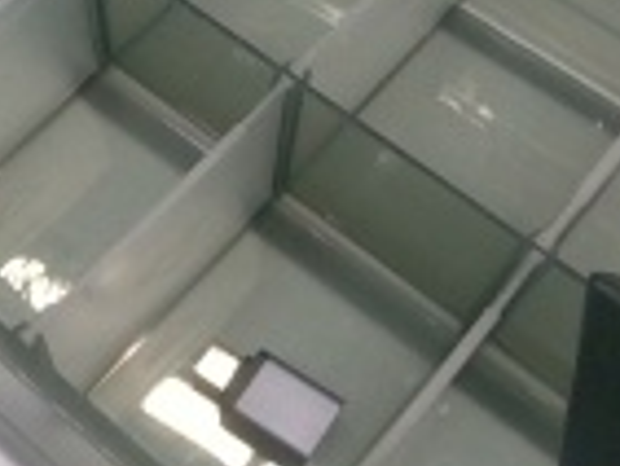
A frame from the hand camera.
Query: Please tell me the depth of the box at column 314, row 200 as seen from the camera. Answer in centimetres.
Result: Somewhere near 19.0 centimetres.
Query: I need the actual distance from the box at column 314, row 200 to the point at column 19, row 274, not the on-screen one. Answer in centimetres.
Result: It comes to 6.0 centimetres.
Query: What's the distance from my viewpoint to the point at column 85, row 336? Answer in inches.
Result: The camera is 6.1 inches from the point at column 85, row 336.
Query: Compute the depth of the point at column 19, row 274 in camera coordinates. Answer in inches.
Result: Depth: 7.3 inches.
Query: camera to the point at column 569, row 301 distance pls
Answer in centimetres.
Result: Approximately 15.8 centimetres.
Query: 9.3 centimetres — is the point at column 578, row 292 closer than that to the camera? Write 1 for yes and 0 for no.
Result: 0
